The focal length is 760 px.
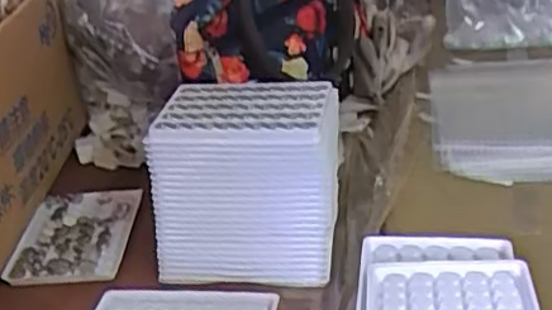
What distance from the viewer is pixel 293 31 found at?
0.703m

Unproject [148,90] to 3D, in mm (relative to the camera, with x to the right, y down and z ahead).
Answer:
(-126, -64, 754)

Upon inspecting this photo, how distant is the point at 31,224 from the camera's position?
2.074 feet

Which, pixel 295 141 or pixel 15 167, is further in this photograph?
pixel 15 167

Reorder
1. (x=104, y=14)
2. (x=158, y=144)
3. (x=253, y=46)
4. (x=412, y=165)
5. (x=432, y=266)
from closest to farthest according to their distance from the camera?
1. (x=432, y=266)
2. (x=158, y=144)
3. (x=412, y=165)
4. (x=253, y=46)
5. (x=104, y=14)

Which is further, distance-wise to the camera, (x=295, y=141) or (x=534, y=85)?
(x=534, y=85)

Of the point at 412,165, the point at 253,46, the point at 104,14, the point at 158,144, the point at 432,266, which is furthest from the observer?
the point at 104,14

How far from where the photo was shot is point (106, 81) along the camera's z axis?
2.547 ft

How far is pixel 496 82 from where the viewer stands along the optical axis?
2.295ft

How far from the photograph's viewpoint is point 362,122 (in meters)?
0.731

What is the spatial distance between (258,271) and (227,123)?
0.111 metres

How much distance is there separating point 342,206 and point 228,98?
0.127 metres

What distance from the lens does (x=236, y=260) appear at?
21.80 inches

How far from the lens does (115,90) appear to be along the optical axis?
30.51 inches

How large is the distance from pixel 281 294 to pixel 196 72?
0.195m

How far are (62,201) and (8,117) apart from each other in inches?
3.98

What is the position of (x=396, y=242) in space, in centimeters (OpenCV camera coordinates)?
(7.9, 5.7, 50.0)

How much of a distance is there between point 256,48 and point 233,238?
195 millimetres

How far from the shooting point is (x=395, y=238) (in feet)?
1.641

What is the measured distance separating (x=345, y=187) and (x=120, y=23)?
0.884ft

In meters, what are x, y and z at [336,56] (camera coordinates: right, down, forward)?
(0.057, -0.093, 0.729)

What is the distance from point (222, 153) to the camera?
519mm

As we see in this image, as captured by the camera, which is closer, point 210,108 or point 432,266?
point 432,266
